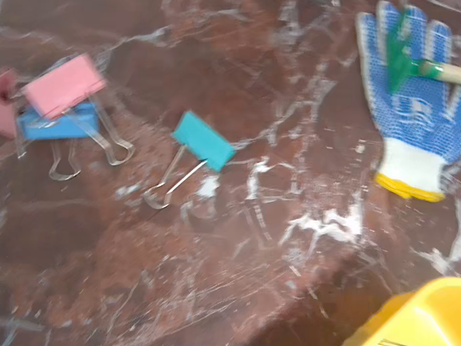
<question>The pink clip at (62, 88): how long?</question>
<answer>Approx. 0.053 meters</answer>
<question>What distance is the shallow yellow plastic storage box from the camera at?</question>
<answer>Approx. 0.295 meters</answer>
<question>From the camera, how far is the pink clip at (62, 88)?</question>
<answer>Approx. 0.251 meters</answer>
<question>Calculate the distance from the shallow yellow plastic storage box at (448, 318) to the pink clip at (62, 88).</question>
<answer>Approx. 0.366 meters</answer>
